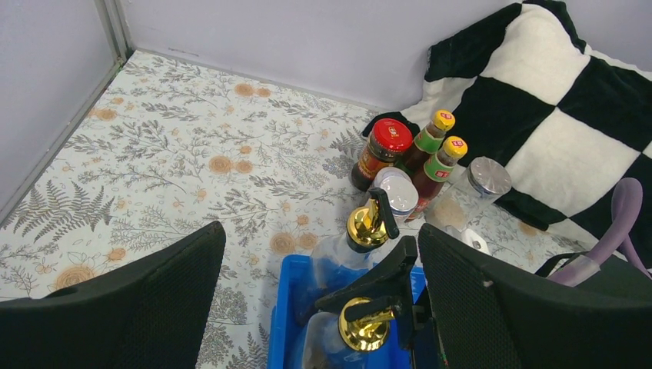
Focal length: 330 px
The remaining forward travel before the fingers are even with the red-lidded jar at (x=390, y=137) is 0.310 m.
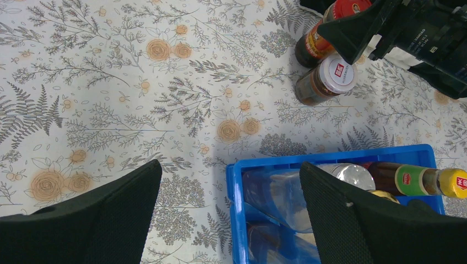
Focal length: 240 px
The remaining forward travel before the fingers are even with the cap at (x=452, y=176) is 0.048 m.
